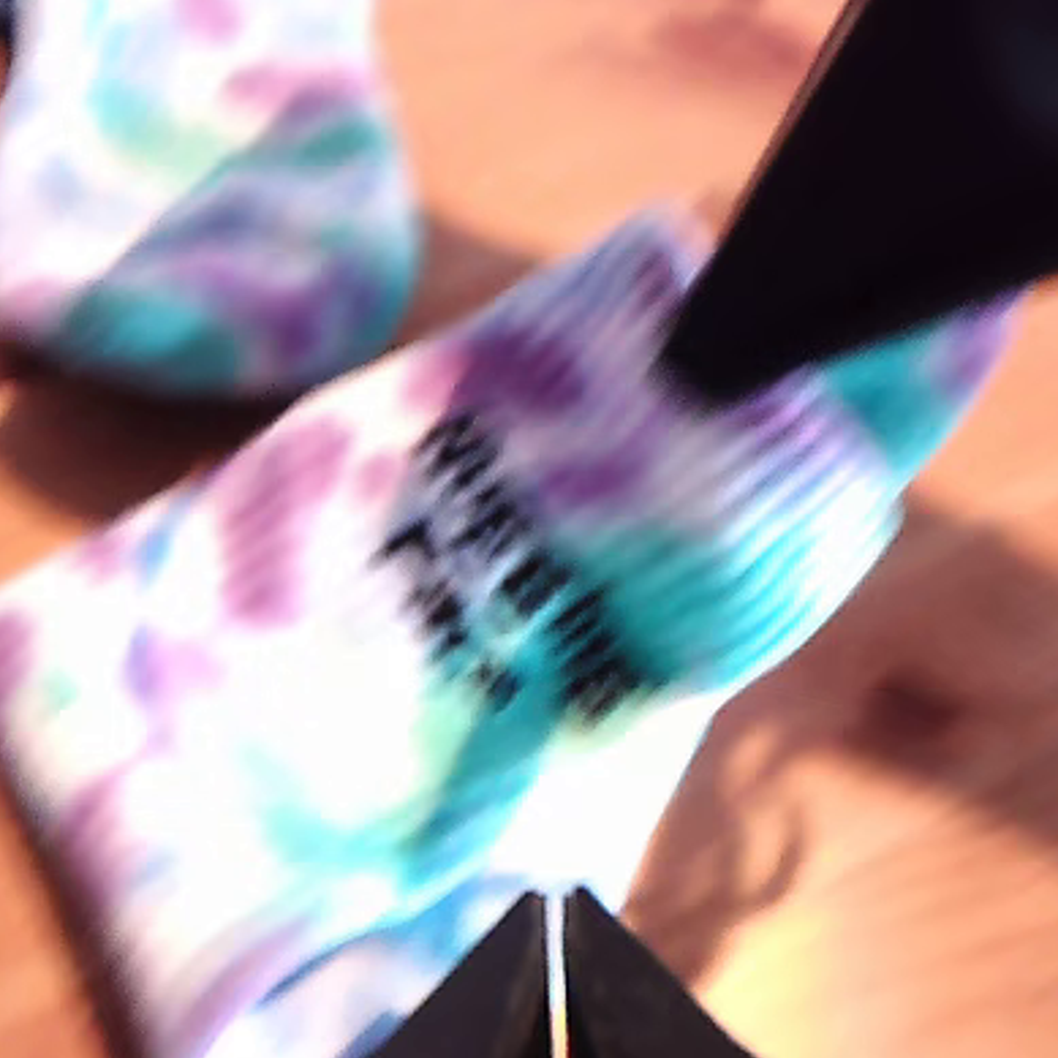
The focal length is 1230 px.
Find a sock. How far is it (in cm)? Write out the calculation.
Pixel: (395, 673)
Endpoints: (79, 891), (1009, 311)
Size in the image = sqrt((1009 - 79)**2 + (891 - 311)**2) = 1096 px
True size ~ 15.7 cm
Distance from the camera = focal length * true size / size in the image = 1230 * 15.7 / 1096 = 17.6 cm
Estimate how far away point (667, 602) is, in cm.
17.7
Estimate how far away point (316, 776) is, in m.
0.175
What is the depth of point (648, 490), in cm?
17.4
